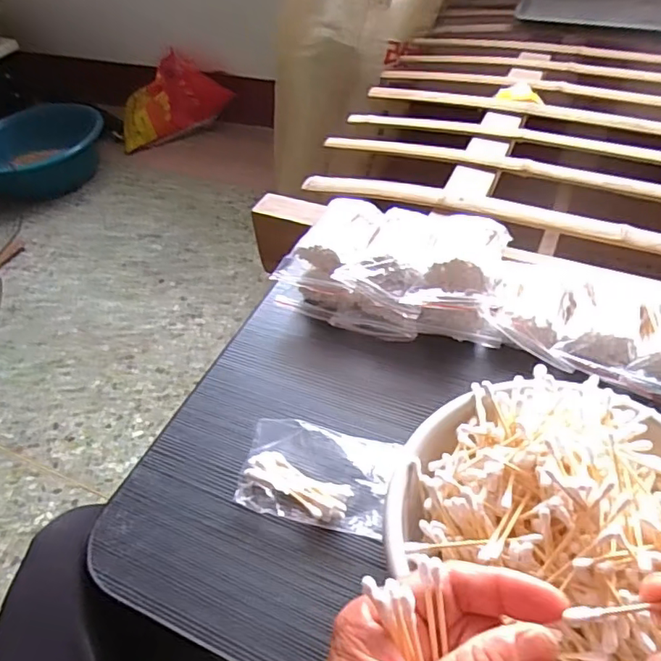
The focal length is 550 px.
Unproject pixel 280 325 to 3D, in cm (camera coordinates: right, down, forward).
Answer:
(-4.5, -0.4, 49.8)

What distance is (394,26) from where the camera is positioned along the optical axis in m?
1.036

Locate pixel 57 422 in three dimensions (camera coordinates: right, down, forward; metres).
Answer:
(-0.525, 0.178, 1.062)

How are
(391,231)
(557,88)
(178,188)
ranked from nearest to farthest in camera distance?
(391,231) → (557,88) → (178,188)

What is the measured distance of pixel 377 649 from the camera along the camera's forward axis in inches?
8.52

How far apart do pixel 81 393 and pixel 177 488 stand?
0.805m

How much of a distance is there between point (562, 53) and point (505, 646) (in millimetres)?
986

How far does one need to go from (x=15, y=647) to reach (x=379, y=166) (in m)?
1.074

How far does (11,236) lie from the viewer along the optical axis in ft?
4.833

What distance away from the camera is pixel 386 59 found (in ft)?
3.528

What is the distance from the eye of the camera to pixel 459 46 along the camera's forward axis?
1.020 metres

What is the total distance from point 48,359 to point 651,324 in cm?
114.5

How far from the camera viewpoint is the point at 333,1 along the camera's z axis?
0.996 meters

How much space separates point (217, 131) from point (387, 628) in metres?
1.771

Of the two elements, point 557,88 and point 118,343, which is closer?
point 557,88

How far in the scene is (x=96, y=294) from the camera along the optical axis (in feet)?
4.284

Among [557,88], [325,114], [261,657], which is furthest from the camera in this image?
[325,114]

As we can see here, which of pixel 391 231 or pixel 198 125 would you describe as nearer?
pixel 391 231

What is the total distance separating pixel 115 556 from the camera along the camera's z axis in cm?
36.7

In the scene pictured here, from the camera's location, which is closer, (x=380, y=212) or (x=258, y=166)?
(x=380, y=212)

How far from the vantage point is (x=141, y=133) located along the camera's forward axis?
5.602ft

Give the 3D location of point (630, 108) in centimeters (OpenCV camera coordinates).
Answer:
(42.3, -31.3, 77.9)

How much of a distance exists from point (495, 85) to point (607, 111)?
0.183 metres
